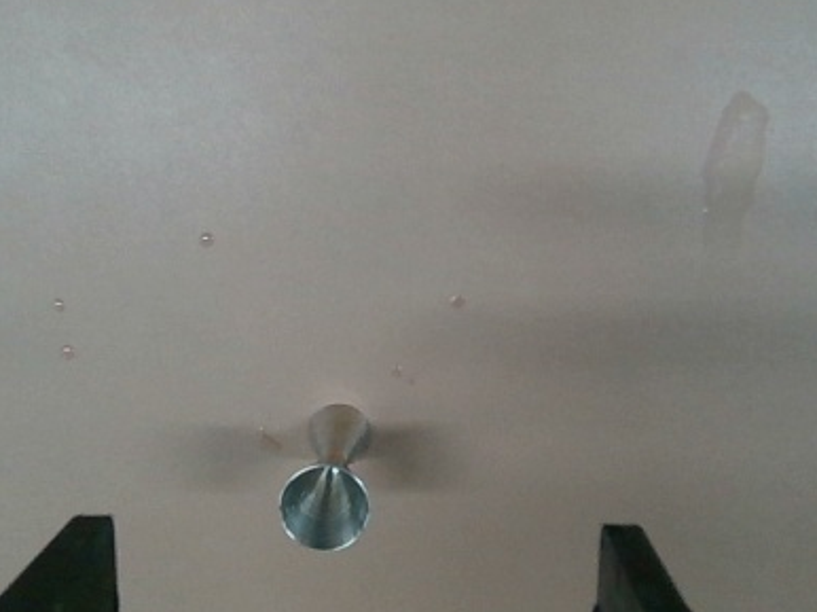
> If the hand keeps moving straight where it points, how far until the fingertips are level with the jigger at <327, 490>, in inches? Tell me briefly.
10.5 inches or so.
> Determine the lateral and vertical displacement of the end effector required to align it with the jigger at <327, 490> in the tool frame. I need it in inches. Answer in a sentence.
Move the gripper 1.3 inches left and 3.5 inches down.
